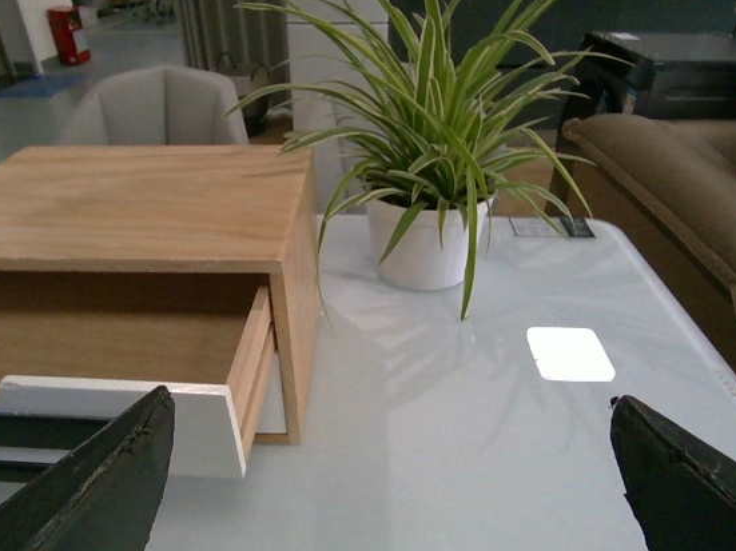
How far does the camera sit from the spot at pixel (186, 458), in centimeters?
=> Approximately 33.1 centimeters.
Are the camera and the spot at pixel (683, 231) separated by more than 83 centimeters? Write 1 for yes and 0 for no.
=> 1
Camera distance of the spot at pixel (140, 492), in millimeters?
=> Close to 83 millimeters.
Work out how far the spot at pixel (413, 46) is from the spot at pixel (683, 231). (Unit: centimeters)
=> ~81.9 centimeters
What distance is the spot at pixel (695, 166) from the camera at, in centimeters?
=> Its depth is about 127.3 centimeters.
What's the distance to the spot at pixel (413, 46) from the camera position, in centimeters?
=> It's 66.1 centimeters away.
